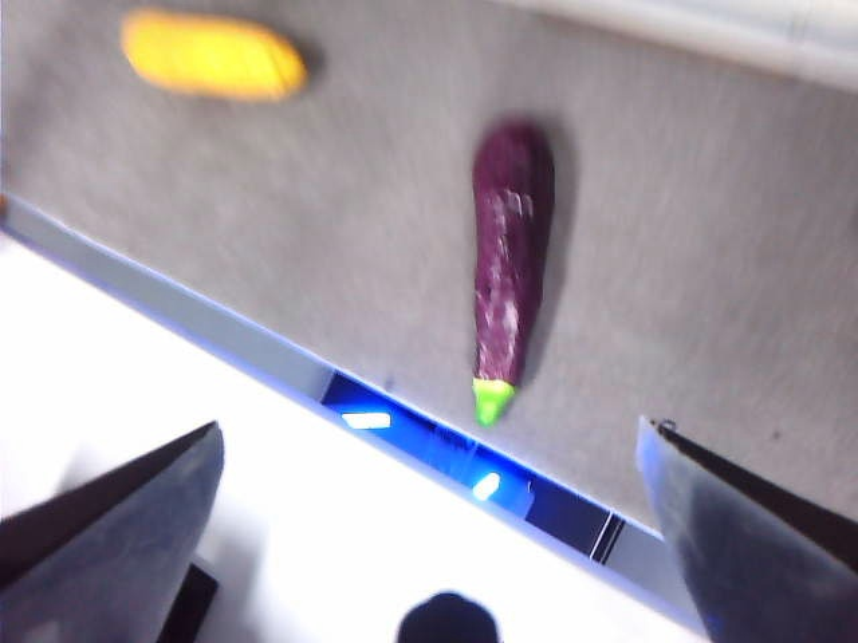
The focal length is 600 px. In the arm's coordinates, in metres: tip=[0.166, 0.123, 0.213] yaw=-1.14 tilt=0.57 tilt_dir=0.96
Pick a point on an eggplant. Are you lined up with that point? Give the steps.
Eggplant: at (514, 161)
Going straight down, the gripper lands at: (554, 408)
Offset right in the picture ≈ -0.014 m
Offset up in the picture ≈ 0.128 m
Picture right, in the arm's axes = (cos(yaw), sin(yaw)) = (cos(-1.14), sin(-1.14)) = (0.418, -0.909)
Picture up, in the arm's axes = (-sin(yaw), cos(yaw)) = (0.909, 0.418)
Move = offset right × picture right + offset up × picture up = -0.014 × (0.418, -0.909) + 0.128 × (0.909, 0.418) = (0.111, 0.066) m
Target = tip + move = (0.166, 0.123) + (0.111, 0.066) = (0.277, 0.189) m
Distance to move = √(0.111² + 0.066²) = 0.129 m
Lined up (within 0.02 m)? 0.129 ≥ 0.02, so no
